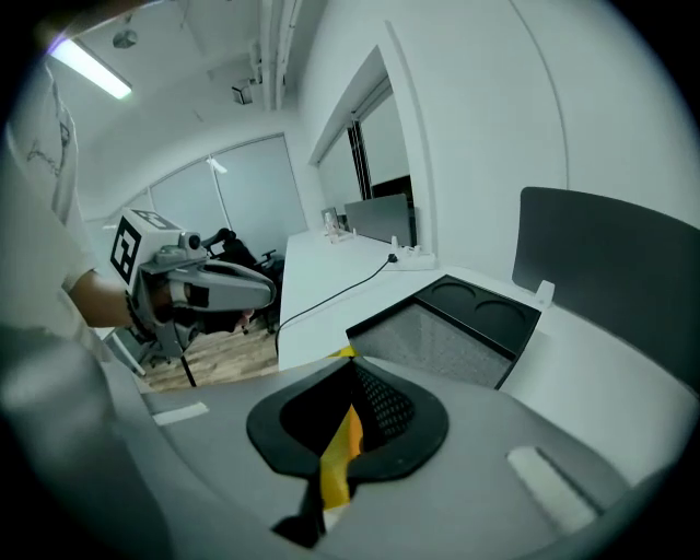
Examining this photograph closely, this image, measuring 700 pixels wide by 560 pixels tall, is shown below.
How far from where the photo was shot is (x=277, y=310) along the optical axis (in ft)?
6.277

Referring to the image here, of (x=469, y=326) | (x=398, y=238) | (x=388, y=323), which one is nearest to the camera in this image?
(x=469, y=326)

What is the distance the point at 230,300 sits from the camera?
131 millimetres

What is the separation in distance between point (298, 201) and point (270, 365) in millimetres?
2296

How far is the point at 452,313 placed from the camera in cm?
23.6

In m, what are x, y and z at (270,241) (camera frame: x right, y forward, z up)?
(-1.282, 2.454, 0.561)

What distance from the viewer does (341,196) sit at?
1.853 meters

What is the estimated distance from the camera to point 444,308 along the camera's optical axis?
0.820 feet

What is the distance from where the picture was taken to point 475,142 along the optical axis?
34.6 cm

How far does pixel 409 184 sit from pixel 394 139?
12.40 inches

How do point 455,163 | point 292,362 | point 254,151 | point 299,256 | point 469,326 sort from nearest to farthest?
1. point 469,326
2. point 292,362
3. point 455,163
4. point 299,256
5. point 254,151

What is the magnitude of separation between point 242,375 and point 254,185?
246.9 centimetres

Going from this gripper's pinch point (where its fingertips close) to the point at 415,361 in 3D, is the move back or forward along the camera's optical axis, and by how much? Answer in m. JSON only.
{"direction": "forward", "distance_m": 0.091}

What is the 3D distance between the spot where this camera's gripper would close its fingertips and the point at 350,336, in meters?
0.165

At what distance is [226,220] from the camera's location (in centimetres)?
209.2

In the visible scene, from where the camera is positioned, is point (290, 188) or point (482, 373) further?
point (290, 188)

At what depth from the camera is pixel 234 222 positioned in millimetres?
2149

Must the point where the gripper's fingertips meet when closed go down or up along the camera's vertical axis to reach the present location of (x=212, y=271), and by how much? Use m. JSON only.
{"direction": "up", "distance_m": 0.058}

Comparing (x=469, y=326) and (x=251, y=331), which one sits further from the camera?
(x=251, y=331)

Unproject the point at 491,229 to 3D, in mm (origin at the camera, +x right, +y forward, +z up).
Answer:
(448, 419, 150)

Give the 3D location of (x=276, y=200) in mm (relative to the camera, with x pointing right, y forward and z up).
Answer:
(-1154, 2290, 1168)

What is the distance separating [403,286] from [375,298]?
0.314 ft

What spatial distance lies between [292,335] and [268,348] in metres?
1.273

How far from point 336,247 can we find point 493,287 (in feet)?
2.934

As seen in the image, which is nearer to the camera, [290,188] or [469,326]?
[469,326]

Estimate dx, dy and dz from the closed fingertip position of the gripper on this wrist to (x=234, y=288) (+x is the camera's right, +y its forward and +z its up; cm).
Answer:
(-9.9, 2.5, 4.2)

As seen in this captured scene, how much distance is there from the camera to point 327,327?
1.299 feet
